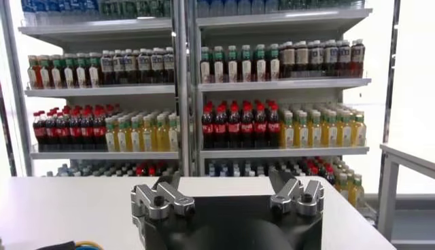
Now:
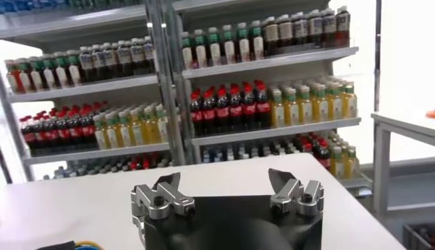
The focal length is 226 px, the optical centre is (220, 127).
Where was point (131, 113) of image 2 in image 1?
[144, 119]
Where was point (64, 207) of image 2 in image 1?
[79, 206]
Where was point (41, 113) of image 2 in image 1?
[55, 109]
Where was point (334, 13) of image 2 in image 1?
[349, 44]
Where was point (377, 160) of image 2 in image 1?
[383, 190]
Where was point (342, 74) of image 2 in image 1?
[352, 102]
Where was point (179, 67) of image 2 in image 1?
[196, 80]
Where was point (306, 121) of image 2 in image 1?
[314, 145]
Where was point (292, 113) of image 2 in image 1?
[302, 136]
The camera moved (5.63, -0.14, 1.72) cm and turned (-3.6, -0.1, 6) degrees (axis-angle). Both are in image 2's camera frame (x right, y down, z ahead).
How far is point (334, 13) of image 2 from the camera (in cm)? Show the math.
In image 1: (349, 44)
Lens distortion: small
Corrected for the turn = (349, 44) rotated by (3.6, 0.1, -6) degrees = (343, 14)
Shift in x = 343 - 334 = 9 px, too small to triangulate
Depth by eye: about 107.4 cm
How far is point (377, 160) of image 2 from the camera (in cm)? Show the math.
In image 1: (383, 190)
Lens distortion: small
Corrected for the turn = (383, 190) rotated by (3.6, 0.1, -6) degrees = (386, 158)
Shift in x = 386 - 377 = 9 px, too small to triangulate
Depth by eye: about 98.6 cm
